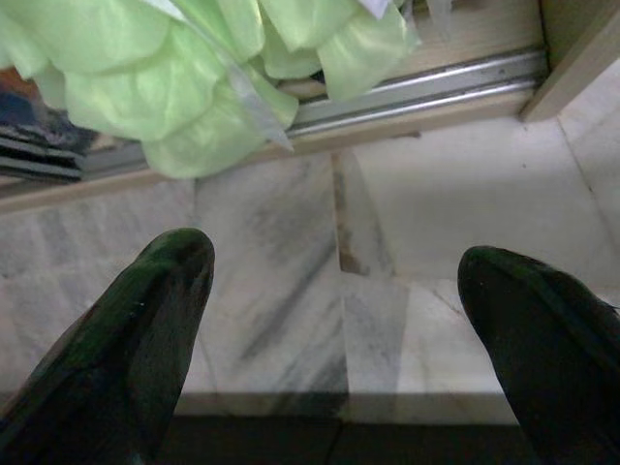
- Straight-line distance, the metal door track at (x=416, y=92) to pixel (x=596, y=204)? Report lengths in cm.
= 32
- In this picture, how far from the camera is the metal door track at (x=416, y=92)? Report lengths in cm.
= 56
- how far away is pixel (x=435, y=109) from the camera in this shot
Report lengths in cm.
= 59
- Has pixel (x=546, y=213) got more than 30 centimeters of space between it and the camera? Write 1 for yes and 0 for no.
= 1
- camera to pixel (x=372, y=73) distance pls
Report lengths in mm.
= 392
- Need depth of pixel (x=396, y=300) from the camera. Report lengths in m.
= 0.67
